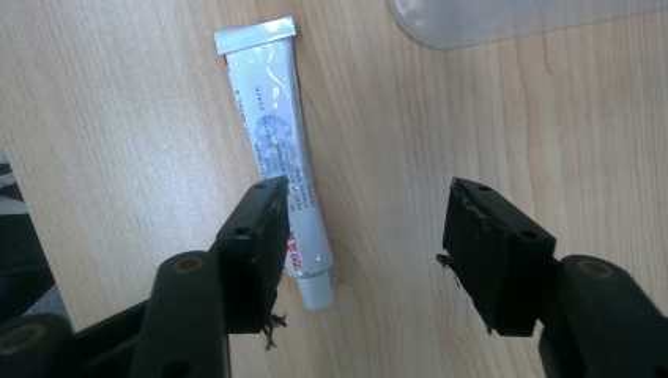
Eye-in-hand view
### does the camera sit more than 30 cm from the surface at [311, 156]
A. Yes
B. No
B

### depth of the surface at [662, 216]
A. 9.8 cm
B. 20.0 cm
B

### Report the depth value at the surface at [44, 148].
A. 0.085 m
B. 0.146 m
B

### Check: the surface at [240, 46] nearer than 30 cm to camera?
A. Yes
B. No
A

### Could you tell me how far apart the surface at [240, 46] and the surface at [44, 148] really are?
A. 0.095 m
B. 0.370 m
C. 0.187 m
A

